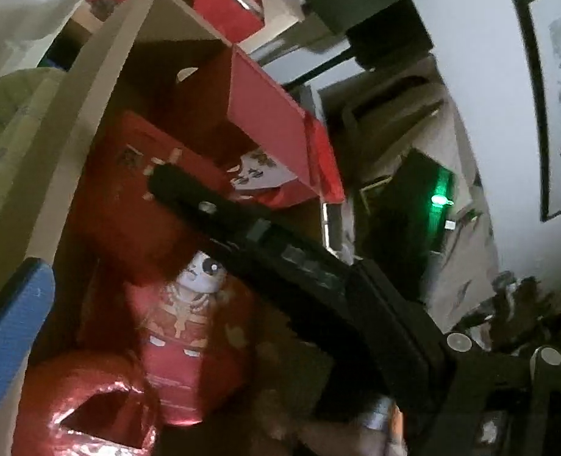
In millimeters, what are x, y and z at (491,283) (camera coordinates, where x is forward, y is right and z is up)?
(2199, 1400, -416)

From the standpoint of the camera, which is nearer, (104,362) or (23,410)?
(23,410)

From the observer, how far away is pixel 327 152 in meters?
0.369

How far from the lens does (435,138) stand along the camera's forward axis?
3.718 ft

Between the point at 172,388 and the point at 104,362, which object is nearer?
the point at 104,362

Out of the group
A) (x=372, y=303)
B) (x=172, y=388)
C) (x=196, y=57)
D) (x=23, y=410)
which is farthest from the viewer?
(x=196, y=57)

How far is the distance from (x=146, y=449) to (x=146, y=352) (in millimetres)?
92

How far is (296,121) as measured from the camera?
345 mm

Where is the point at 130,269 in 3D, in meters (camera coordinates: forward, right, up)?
(0.201, -0.083, -0.025)

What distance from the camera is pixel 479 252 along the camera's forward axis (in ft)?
5.909

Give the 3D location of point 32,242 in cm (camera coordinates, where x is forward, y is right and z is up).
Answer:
(12.3, -9.4, -0.9)

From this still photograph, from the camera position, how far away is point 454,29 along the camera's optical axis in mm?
1047

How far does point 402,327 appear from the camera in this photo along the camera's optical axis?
0.089 meters

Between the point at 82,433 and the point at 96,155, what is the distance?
0.505ft

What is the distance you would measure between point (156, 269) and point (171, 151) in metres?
0.069

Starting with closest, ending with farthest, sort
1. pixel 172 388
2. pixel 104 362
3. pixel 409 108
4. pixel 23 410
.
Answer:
pixel 23 410 < pixel 104 362 < pixel 172 388 < pixel 409 108

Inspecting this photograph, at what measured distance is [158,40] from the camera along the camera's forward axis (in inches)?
11.29

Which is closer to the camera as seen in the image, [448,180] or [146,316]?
[448,180]

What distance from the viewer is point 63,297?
0.224 metres

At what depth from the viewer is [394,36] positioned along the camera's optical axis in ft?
2.961

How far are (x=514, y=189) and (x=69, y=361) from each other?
2201 mm

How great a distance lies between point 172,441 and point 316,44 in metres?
1.147
